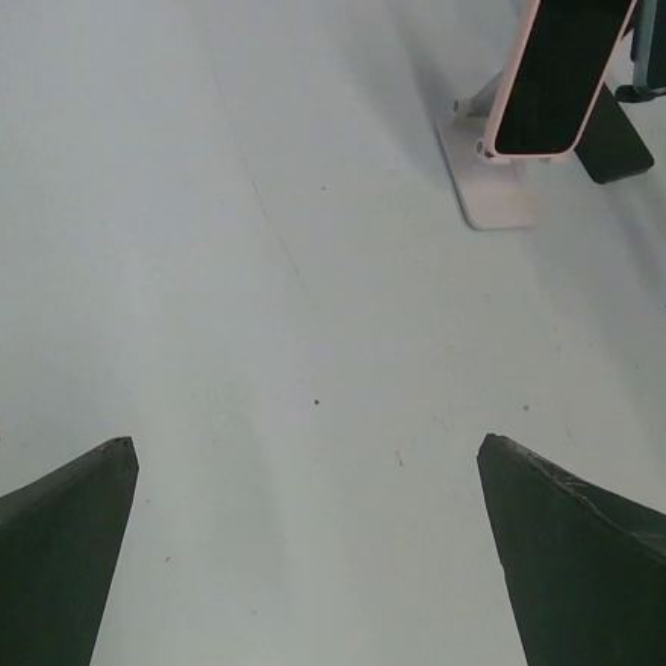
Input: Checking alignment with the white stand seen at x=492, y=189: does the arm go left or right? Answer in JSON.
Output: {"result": "right"}
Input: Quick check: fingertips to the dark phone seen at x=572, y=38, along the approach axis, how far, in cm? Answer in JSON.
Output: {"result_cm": 31.7}
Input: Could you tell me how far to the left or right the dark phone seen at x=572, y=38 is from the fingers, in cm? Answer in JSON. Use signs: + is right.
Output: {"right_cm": 16.8}
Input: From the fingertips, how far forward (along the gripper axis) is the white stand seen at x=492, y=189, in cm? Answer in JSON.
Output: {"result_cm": 32.2}
